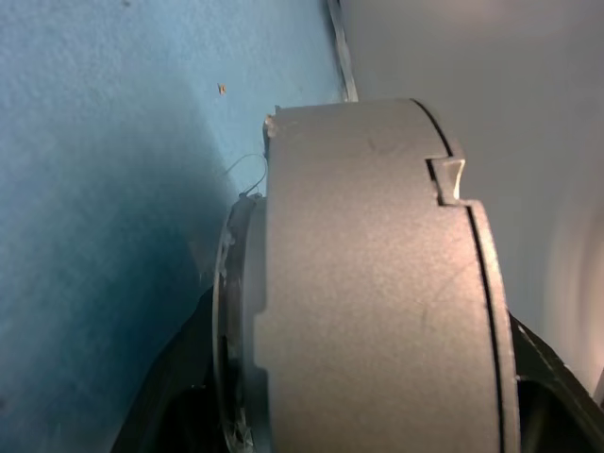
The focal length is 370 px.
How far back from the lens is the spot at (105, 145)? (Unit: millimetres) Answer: about 91 mm
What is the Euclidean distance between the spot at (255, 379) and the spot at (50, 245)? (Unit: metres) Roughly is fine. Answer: about 0.05 m
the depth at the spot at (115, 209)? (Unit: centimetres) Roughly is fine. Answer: about 9 cm
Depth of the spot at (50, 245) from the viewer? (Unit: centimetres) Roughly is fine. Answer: about 8 cm
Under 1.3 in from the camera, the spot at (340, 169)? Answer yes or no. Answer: no
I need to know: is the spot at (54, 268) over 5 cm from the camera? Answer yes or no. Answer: yes
